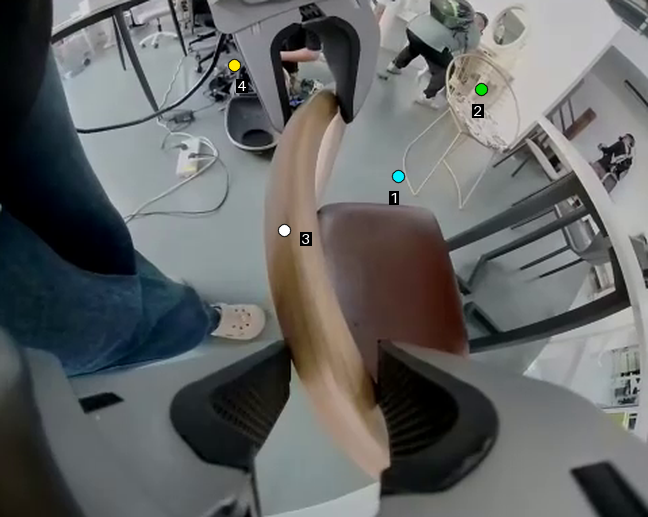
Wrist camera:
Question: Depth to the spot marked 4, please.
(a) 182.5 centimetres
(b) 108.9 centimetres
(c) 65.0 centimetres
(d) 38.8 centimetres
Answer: b

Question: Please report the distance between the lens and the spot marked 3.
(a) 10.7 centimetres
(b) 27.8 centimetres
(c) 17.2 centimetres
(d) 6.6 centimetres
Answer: a

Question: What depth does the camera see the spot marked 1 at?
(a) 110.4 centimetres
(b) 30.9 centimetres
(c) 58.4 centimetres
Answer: a

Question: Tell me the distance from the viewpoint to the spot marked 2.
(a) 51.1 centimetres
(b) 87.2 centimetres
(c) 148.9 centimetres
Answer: c

